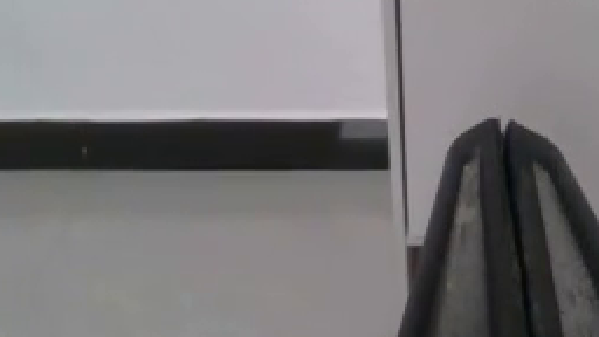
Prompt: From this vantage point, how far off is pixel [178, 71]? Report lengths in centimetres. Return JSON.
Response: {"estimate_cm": 94.9}

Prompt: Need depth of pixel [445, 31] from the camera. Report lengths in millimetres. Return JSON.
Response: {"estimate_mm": 558}

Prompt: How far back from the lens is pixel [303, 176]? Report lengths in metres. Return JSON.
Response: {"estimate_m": 0.994}

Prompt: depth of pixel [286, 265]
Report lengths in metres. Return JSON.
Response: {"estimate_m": 0.895}

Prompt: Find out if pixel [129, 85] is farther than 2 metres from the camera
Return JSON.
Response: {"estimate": false}

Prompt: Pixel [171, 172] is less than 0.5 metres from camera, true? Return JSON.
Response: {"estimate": false}

